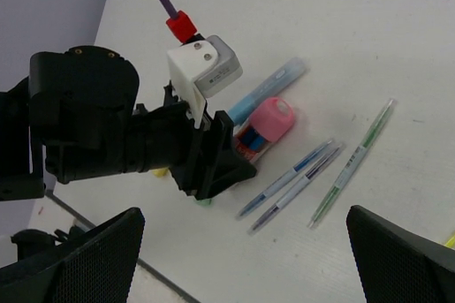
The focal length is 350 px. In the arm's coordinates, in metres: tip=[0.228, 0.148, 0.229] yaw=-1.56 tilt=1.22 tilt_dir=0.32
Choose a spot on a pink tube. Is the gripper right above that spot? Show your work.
Pink tube: at (270, 119)
Spot straight below the gripper: (398, 224)
Offset right in the picture ≈ -0.106 m
Offset up in the picture ≈ 0.111 m
Picture right, in the arm's axes = (cos(yaw), sin(yaw)) = (cos(-1.56), sin(-1.56)) = (0.011, -1.000)
Picture up, in the arm's axes = (-sin(yaw), cos(yaw)) = (1.000, 0.011)
Move = offset right × picture right + offset up × picture up = -0.106 × (0.011, -1.000) + 0.111 × (1.000, 0.011) = (0.110, 0.107) m
Goal = tip + move = (0.228, 0.148) + (0.110, 0.107) = (0.338, 0.255) m
Distance to move = √(0.110² + 0.107²) = 0.153 m
Lined up (within 0.02 m)? 0.153 ≥ 0.02, so no
